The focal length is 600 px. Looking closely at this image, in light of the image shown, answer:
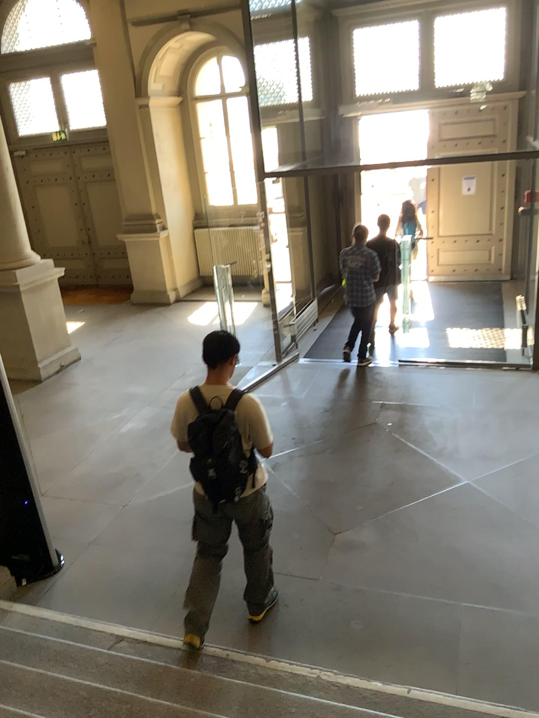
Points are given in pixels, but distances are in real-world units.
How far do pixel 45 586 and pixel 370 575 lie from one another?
7.13ft

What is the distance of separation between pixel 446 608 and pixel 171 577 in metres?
1.81

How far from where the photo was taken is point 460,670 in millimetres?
3137

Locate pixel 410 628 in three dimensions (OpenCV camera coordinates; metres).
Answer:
(0.82, 1.61, 3.46)

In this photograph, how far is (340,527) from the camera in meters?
4.38

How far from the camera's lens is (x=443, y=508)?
14.6 feet

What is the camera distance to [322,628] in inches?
138

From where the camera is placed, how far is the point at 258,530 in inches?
136

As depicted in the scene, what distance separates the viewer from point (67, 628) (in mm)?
3410

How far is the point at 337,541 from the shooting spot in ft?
13.9

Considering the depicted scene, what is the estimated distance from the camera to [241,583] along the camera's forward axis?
3.95 meters

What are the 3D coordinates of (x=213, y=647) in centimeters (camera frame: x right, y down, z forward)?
(-30, 163, 328)

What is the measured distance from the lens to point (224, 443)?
2971 millimetres

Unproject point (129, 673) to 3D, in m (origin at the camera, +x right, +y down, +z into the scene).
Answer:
(-0.69, 1.60, 2.95)
